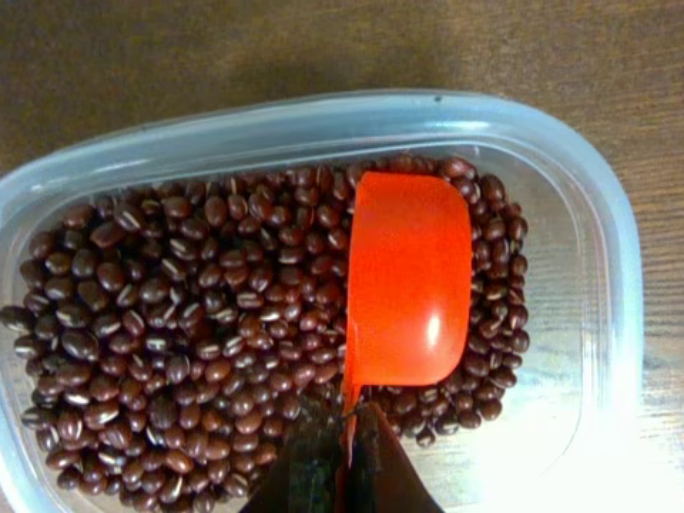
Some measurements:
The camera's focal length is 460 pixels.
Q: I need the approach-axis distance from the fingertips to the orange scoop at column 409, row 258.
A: 27 millimetres from the fingertips.
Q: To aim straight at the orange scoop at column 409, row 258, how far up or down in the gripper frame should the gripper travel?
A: Move 25 millimetres up.
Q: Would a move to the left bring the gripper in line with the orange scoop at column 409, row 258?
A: No
